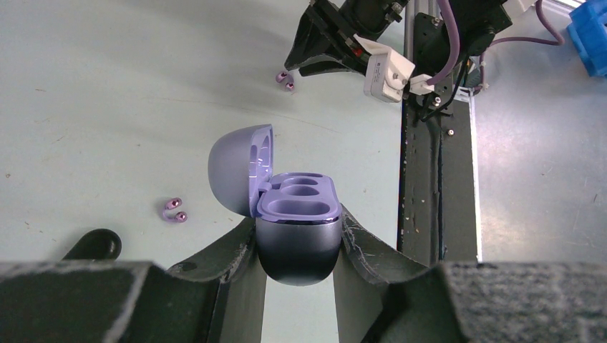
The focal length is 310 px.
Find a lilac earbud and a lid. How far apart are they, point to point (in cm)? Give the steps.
Lilac earbud: pixel (173, 204), depth ≈ 34.6 cm
Lid: pixel (241, 156), depth ≈ 8.8 cm
Offset across the image ≈ 13.7 cm
Depth offset = 34.6 - 8.8 = 25.8 cm
Distance = √(offset across the image² + depth offset²) = √(13.7² + 25.8²) = 29.2 cm
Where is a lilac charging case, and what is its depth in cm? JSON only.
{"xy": [289, 200], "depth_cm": 10.2}
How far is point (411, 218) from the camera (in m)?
0.424
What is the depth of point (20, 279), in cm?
3.4
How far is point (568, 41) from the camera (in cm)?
65.6
